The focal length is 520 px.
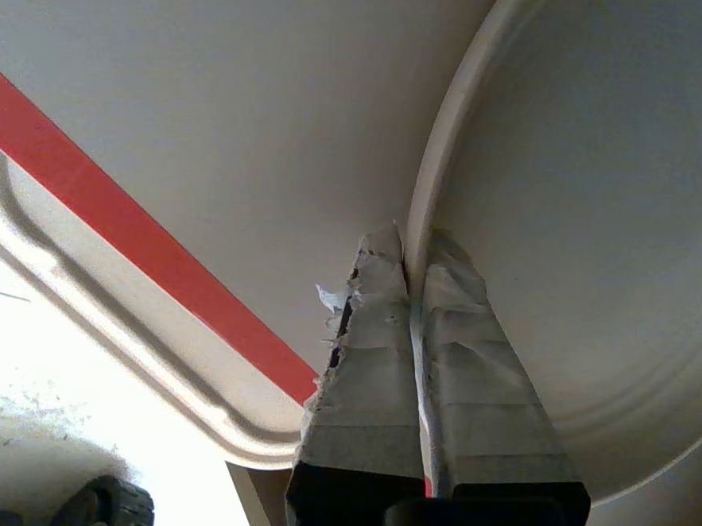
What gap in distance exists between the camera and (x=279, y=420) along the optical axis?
0.830ft

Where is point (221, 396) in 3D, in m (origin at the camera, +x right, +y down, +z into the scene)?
(-0.059, 0.062, 0.239)

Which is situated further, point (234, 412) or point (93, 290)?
point (234, 412)

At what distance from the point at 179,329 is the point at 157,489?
1.980ft

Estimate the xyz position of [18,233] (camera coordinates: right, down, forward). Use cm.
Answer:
(-12.4, -1.1, 19.5)

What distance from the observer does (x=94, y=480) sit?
0.67 meters

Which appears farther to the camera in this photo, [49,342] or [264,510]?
[49,342]

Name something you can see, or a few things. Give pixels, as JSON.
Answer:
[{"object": "red-edged shelf", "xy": [94, 197]}, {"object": "dish", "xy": [635, 222]}]

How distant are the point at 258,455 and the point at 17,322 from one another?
0.45m

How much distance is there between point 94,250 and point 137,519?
0.60 m

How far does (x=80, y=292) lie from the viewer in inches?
8.19

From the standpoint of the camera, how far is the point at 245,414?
0.807 feet

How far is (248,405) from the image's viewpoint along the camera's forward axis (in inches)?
9.66

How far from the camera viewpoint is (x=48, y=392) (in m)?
0.61

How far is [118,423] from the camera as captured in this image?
0.66m

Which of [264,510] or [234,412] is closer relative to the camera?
[234,412]

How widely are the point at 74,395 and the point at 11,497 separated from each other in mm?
155

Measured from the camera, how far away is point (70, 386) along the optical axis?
2.022ft
